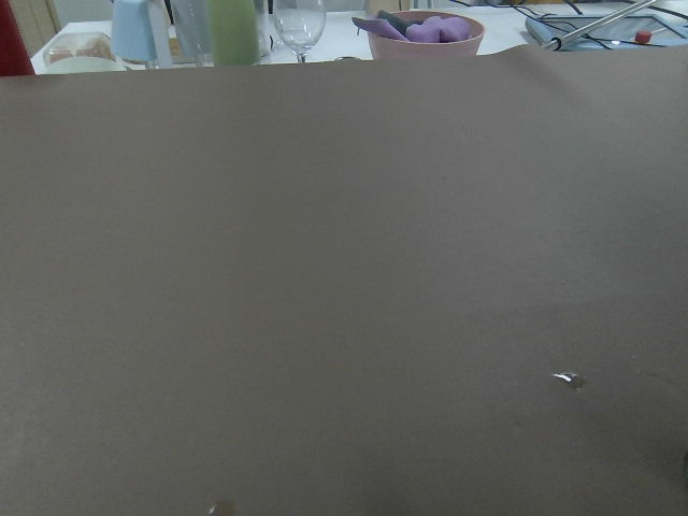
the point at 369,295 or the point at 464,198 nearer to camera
the point at 369,295
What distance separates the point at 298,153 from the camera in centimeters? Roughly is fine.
48 cm.
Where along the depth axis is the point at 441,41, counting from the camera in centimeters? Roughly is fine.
Approximately 79 cm.
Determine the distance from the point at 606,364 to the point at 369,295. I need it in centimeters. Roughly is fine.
Around 15 cm, point to point.
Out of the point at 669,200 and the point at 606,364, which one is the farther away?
The point at 669,200 is the farther one.
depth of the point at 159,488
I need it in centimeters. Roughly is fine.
Estimated at 23 cm.
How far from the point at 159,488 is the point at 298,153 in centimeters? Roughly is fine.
About 33 cm.
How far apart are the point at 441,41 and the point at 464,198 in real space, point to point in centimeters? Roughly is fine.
My estimate is 48 cm.
